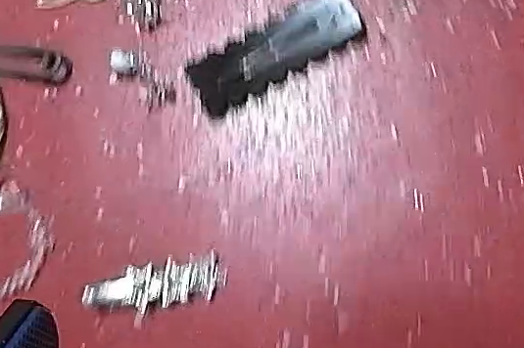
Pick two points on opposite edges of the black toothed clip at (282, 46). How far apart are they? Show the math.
Real size ≈ 8.1 cm
Edges: (197, 95), (354, 6)
Size in pixels = √((354 - 197)² + (95 - 6)²) = 180 px
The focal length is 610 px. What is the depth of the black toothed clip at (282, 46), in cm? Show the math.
Distance from the camera = focal length × real size / size in pixels = 610 × 8.1 / 180 = 27.4 cm
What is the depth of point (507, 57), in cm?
26.2
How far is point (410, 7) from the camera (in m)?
0.270
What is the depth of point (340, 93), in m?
0.264
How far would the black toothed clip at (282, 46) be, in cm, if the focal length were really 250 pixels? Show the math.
Distance from the camera = focal length × real size / size in pixels = 250 × 8.1 / 180 = 11.2 cm
